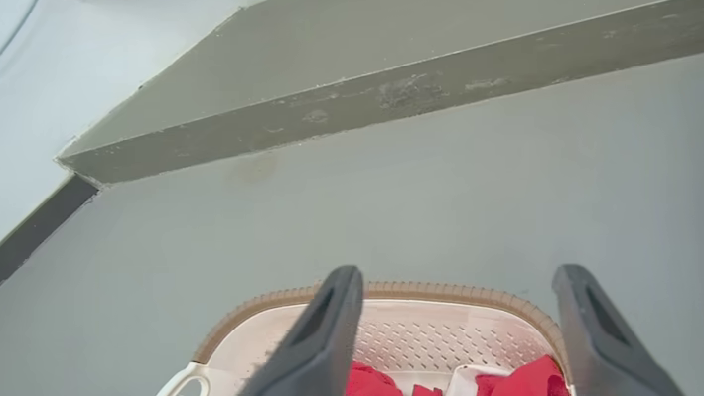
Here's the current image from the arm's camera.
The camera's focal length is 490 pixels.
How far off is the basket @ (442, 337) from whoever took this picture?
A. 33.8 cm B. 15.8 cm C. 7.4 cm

A

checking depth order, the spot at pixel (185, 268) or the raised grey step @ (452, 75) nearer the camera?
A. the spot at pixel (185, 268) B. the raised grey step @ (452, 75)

B

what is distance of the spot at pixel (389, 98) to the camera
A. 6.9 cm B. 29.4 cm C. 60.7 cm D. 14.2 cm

C

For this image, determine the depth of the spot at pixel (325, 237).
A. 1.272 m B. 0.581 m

B

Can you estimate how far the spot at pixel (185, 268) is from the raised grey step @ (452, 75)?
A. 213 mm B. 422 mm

B

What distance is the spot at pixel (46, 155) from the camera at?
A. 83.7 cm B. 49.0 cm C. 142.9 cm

A

